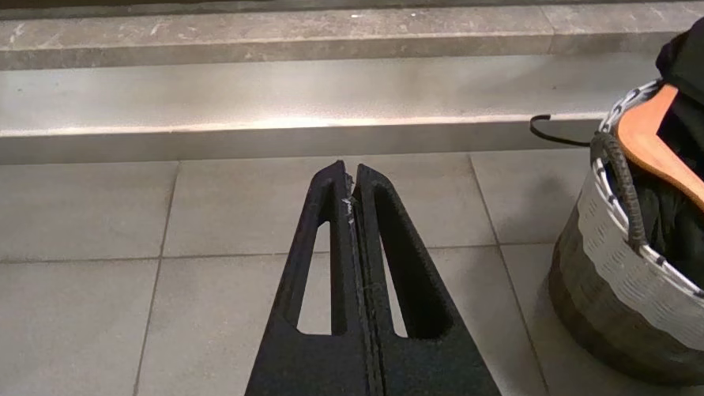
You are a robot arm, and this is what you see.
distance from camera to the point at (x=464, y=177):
1018 millimetres
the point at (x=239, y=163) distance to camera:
1018 millimetres
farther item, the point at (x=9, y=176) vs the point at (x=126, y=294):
the point at (x=9, y=176)
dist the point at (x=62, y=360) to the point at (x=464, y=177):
766 millimetres
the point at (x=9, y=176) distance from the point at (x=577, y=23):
1092 millimetres
